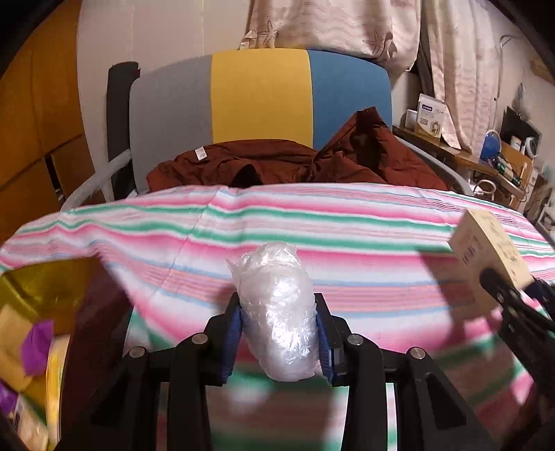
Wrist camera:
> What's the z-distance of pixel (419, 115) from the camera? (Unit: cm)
Looks like 75.6 cm.
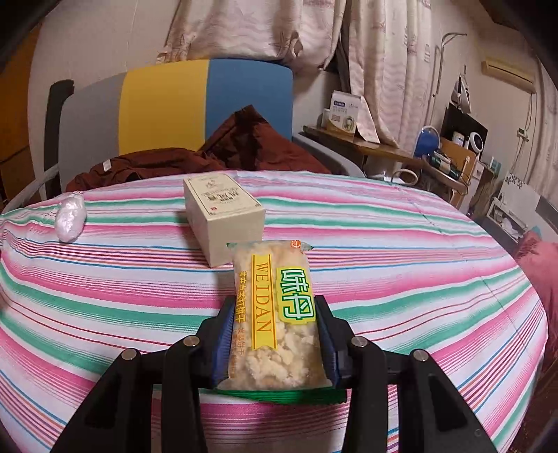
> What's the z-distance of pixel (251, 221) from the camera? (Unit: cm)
Looks like 17.1 cm.
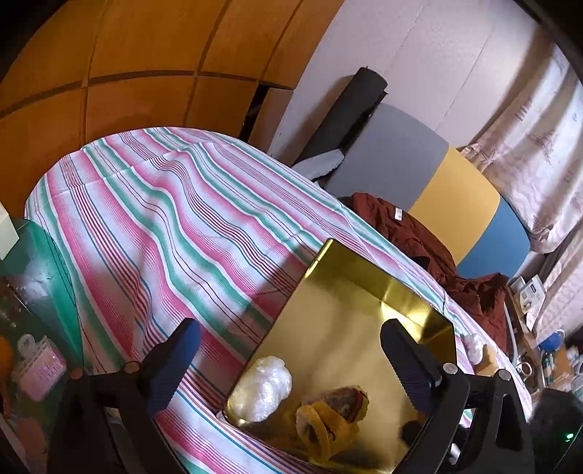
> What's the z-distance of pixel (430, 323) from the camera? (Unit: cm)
Looks like 31.9 cm.
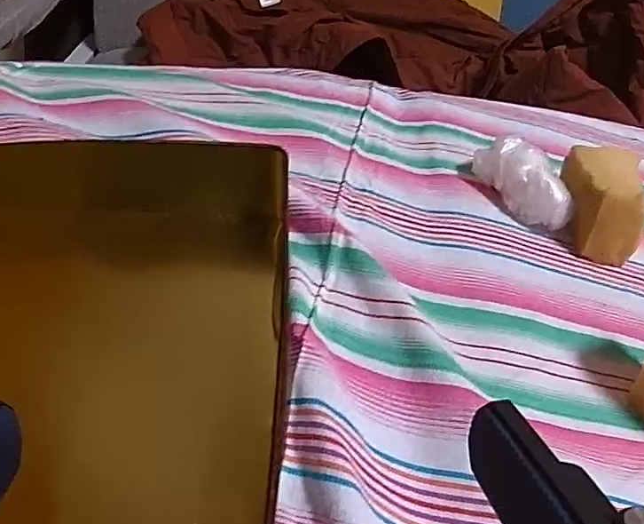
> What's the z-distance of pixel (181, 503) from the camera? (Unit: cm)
Looks like 19.8 cm.
